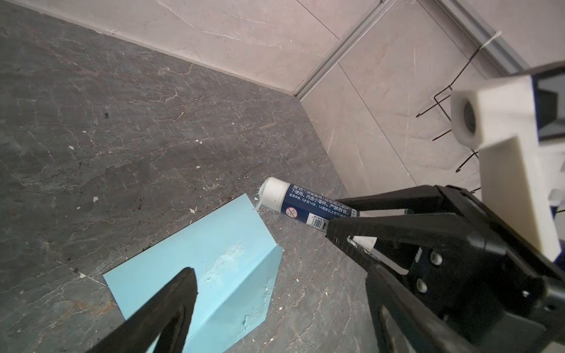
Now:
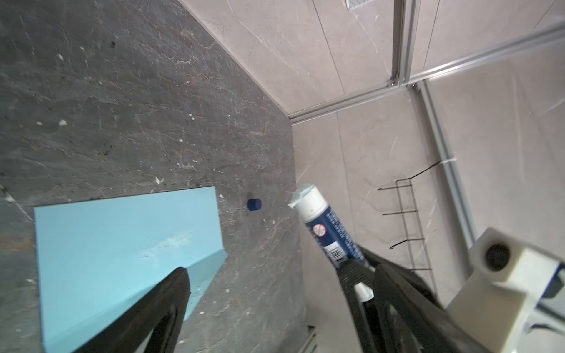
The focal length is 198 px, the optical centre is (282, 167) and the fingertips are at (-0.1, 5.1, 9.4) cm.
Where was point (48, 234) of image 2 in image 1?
[121, 291]
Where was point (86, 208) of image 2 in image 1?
[141, 258]
